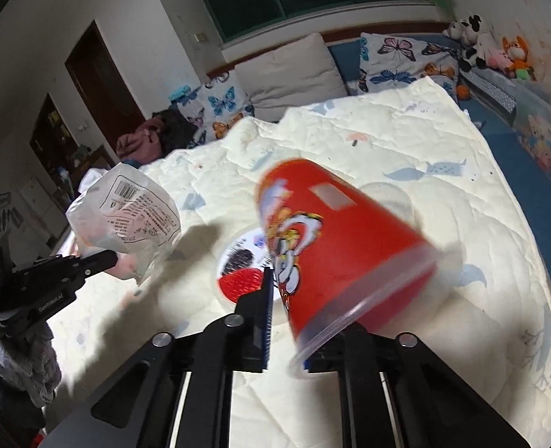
<question>Depth to point column 183, row 86, please. Measure in cm. Roughly is fine.</question>
<answer>159</answer>
<question>Need to know the nearer one: point column 248, row 94 or point column 228, row 309.</question>
<answer>point column 228, row 309</answer>
<question>Point column 162, row 272 and point column 109, row 147: distance (cm)? Roughly is fine.</question>
<answer>300</answer>
<question>Does point column 111, row 367 appear closer to the camera than point column 109, row 147 in this picture?</question>
<answer>yes</answer>
<question>Please determine how far apart point column 224, row 354 and point column 183, row 86 are. Measure in cm. Roughly is fine.</question>
<answer>206</answer>
<question>Can you tell if point column 162, row 272 is more than 10 centimetres away from the camera?</question>
<answer>yes</answer>
<question>Please report the distance between the lens and point column 224, row 354. Measure in cm. Roughly is fine.</question>
<answer>6</answer>
